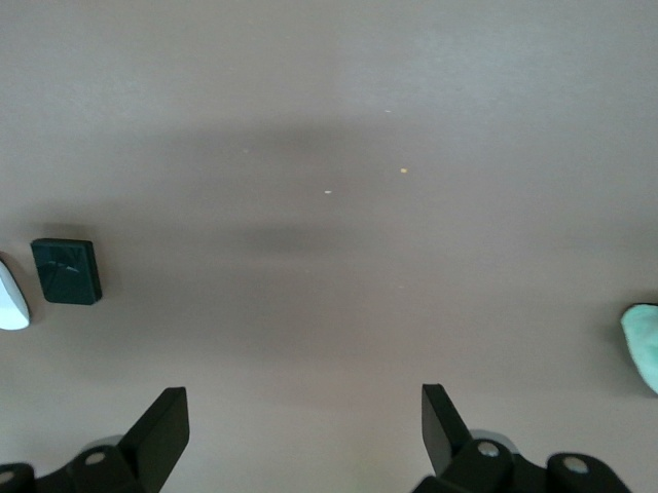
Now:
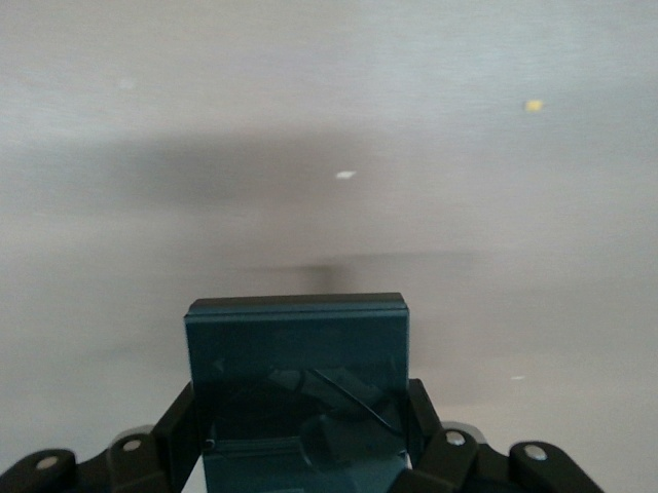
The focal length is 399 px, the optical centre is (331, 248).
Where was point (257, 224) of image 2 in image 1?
[295, 205]
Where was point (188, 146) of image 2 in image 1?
[271, 172]
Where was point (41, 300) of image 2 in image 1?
[203, 230]
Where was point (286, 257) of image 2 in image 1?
[306, 220]
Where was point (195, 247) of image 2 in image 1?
[270, 212]
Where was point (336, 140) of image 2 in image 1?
[329, 174]
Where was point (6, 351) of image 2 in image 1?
[185, 251]
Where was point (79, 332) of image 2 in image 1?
[216, 245]
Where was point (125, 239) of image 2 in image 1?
[241, 207]
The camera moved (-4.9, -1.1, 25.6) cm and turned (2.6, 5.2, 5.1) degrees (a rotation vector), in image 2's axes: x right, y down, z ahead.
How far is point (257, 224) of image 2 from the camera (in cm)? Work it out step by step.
In image 1: (295, 205)
Lens distortion: small
With the camera's turn undone = (295, 205) rotated by (-2.6, -5.2, -5.1) degrees = (255, 228)
Shift in y = 228 - 224 = 4 px, too small to triangulate
Depth: about 18.0 cm
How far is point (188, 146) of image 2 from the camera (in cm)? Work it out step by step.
In image 1: (271, 172)
Lens distortion: small
With the camera's turn undone = (271, 172) rotated by (-2.6, -5.2, -5.1) degrees = (228, 197)
Shift in y = 197 - 146 = 51 px
Pixels from centre = 197 - 248 = -51 px
Depth = (focal length * move down - pixels from centre * move ahead) / shift = (399 * (-1.1) - (-51) * 25.6) / 51 = (-438.9 - (-1305.6)) / 51 = 866.7 / 51 = 17.0 cm
